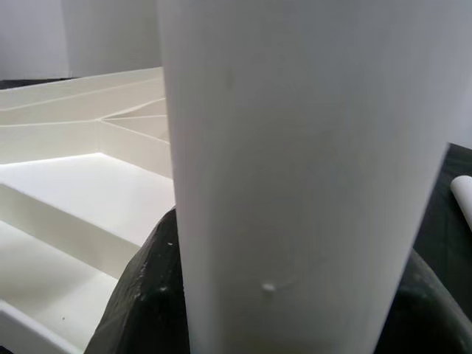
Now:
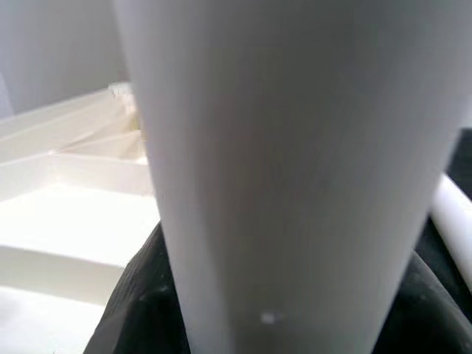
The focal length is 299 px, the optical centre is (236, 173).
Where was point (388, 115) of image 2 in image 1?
out of view
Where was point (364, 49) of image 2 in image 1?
out of view
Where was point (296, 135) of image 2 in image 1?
out of view
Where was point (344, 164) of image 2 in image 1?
out of view
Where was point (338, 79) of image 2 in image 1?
out of view
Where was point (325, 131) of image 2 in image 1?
out of view
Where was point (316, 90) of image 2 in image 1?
out of view
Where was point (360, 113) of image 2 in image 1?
out of view
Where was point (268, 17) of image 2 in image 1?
out of view
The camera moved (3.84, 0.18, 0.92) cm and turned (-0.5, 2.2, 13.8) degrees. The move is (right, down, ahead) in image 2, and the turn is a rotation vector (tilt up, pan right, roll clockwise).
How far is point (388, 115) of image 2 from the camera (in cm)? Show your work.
Match in image 1: out of view, so can't triangulate
Depth by eye: about 4.5 cm
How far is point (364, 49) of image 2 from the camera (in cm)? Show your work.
Match in image 1: out of view, so can't triangulate
Depth by eye: about 4.0 cm
